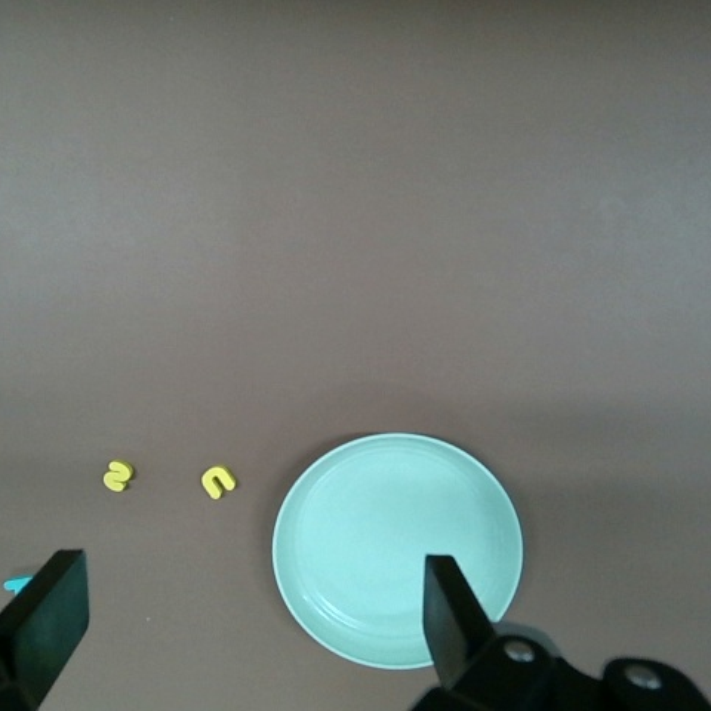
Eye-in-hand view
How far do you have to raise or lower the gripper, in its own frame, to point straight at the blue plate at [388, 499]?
down by 9.2 cm
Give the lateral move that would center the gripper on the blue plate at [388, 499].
right by 8.8 cm
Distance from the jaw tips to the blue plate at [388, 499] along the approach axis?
29.7 cm
